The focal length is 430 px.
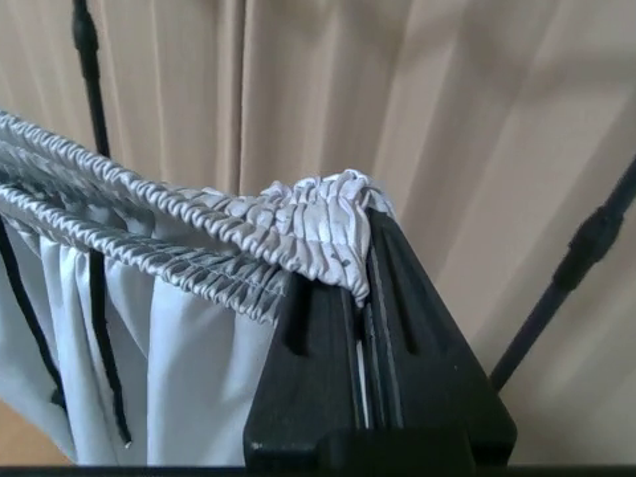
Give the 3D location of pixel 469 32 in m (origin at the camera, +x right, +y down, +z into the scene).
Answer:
(0.198, -0.269, 0.560)

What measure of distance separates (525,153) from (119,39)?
799mm

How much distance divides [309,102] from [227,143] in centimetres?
20.8

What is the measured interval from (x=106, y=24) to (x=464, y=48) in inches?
28.68

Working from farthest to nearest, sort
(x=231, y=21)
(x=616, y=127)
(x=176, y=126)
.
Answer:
(x=176, y=126) → (x=231, y=21) → (x=616, y=127)

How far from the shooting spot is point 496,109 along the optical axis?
2.050 feet

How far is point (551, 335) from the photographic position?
2.462 feet

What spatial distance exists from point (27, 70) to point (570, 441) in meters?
1.535

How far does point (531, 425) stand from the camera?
86.7cm

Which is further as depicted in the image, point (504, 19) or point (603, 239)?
point (504, 19)

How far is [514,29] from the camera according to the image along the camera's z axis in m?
0.555

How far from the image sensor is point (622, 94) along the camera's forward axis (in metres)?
0.503

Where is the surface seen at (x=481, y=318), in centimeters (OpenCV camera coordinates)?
(29.7, 14.6, 78.0)

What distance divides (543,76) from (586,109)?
7.0cm

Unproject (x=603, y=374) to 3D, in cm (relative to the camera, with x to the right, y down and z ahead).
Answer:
(48.8, 23.2, 72.9)

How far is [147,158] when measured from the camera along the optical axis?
1.046 metres

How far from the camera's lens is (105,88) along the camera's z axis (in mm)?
991

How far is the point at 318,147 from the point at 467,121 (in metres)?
0.258

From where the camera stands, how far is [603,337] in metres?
0.684

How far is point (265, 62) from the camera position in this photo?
75.9cm

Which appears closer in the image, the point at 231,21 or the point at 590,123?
the point at 590,123

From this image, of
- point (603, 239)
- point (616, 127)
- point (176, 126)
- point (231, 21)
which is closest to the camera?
point (603, 239)

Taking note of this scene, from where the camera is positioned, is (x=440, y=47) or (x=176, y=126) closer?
(x=440, y=47)
